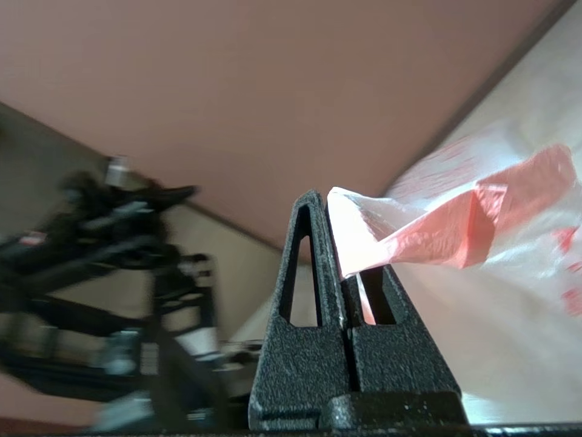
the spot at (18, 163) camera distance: 32.6 in
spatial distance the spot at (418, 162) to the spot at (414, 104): 6.8 in
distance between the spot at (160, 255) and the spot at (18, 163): 15.0 in
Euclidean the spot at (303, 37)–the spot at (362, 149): 13.2 in
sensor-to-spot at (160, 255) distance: 29.8 in
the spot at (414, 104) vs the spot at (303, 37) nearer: The spot at (303, 37)
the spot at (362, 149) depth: 41.4 in
